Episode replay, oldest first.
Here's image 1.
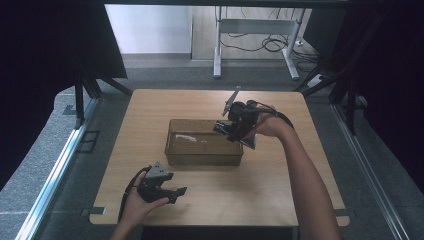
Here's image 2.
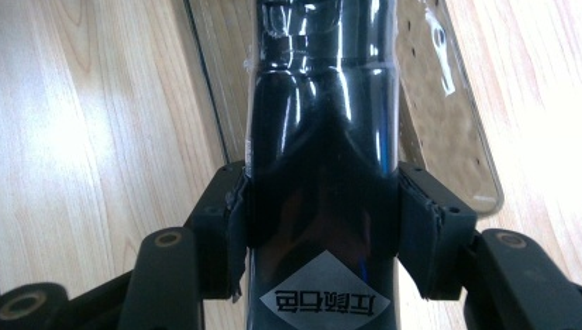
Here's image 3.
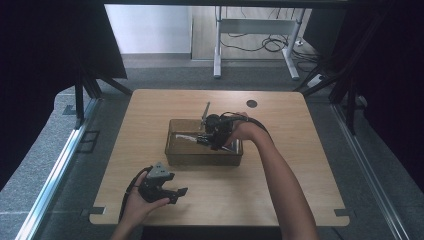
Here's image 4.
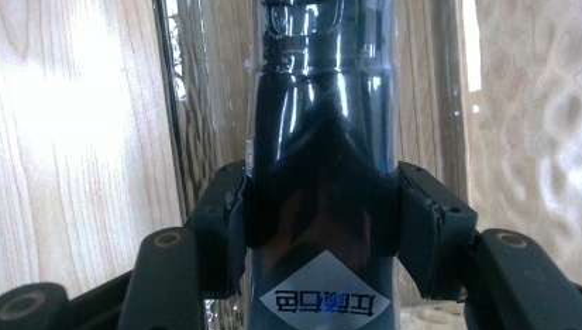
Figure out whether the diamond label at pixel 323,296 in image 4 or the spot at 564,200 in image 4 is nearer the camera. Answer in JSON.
{"result": "diamond label at pixel 323,296 in image 4"}
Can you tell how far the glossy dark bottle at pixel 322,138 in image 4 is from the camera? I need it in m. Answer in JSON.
{"result_m": 0.080}
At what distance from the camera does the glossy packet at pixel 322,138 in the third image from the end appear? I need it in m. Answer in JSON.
{"result_m": 0.081}
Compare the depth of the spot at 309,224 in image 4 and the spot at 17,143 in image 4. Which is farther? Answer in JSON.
{"result": "spot at 17,143 in image 4"}
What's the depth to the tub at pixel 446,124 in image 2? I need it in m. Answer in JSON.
{"result_m": 0.215}
